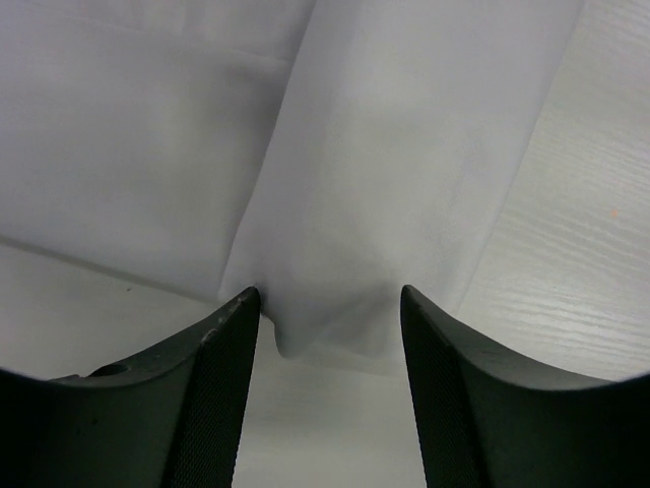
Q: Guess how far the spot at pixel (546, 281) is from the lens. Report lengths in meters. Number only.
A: 0.196
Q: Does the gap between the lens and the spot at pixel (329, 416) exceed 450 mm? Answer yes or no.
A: No
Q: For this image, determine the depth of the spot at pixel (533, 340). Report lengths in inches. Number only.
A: 8.0
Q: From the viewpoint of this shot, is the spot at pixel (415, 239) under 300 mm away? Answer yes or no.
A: Yes
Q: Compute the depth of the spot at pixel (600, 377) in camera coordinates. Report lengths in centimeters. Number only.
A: 21.9
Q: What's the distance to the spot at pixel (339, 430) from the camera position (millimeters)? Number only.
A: 193
